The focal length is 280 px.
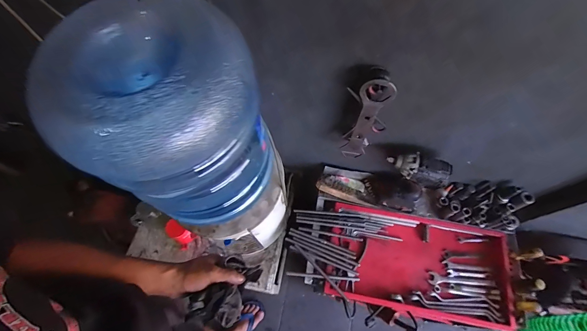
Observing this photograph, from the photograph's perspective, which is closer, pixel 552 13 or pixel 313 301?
pixel 552 13

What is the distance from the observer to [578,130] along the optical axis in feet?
1.695

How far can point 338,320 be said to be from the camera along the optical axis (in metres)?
1.157

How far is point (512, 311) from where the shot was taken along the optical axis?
711 mm

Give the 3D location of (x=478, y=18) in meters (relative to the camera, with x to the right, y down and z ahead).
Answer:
(0.245, -0.194, 0.371)

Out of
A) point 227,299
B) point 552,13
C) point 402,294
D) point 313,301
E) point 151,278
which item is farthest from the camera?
point 313,301

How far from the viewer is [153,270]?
44.6cm

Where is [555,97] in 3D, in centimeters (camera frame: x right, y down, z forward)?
(43.0, -11.2, 46.2)

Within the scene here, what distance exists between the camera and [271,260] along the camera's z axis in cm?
88.4

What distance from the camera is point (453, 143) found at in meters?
0.629

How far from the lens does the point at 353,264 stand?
772 millimetres

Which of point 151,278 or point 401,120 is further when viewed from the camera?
point 401,120

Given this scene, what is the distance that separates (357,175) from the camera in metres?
0.856

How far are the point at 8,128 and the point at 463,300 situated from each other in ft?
5.702

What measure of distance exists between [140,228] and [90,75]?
0.740 m

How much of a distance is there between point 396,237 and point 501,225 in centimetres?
28.3

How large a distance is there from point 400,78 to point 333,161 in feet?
1.215

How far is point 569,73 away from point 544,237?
2.184ft

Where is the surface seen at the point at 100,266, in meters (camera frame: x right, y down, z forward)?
(-0.281, 0.147, 0.410)

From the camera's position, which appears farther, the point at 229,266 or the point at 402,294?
the point at 402,294

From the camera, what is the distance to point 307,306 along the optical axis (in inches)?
46.51

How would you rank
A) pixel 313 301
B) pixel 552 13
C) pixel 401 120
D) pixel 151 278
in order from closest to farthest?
pixel 552 13 < pixel 151 278 < pixel 401 120 < pixel 313 301

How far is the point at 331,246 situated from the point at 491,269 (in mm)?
453
